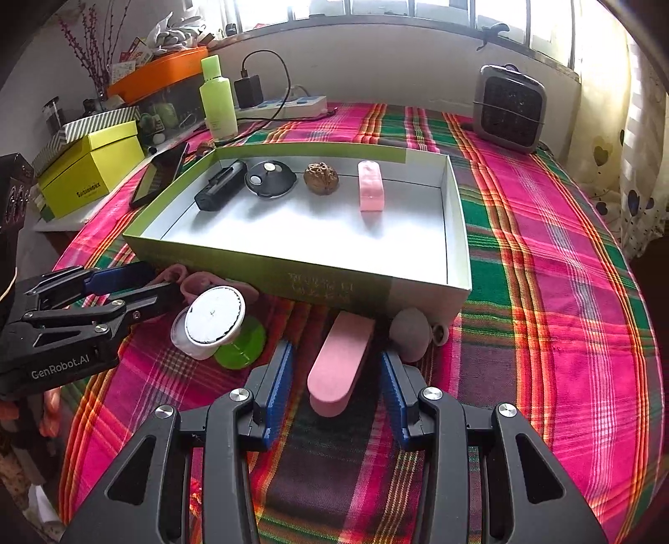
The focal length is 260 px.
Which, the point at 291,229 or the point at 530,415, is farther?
the point at 291,229

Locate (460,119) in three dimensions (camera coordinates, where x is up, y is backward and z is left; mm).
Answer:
(313, -380, -249)

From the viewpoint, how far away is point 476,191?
213 millimetres

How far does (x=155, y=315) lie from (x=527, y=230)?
289mm

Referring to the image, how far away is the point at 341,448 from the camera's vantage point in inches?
3.86

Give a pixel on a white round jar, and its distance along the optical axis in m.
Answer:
(209, 322), 0.109 m

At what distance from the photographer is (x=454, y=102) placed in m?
0.433

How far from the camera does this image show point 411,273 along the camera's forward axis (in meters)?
0.155

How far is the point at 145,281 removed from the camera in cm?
16.6

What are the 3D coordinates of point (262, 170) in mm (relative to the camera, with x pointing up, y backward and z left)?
(99, -210, 62)

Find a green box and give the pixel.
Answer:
(453,217)

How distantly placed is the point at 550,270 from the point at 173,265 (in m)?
0.279

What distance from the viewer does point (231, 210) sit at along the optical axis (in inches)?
8.34

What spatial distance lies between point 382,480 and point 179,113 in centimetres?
72.7

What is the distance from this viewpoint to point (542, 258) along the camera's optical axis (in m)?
0.153

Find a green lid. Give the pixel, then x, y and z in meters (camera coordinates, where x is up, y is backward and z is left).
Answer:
(242, 350), at (-0.037, -0.126, 0.047)

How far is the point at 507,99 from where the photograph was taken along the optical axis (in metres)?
0.237

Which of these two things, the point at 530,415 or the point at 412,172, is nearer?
the point at 530,415

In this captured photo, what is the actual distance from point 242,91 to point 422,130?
1.142 ft

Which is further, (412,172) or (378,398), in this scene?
(412,172)
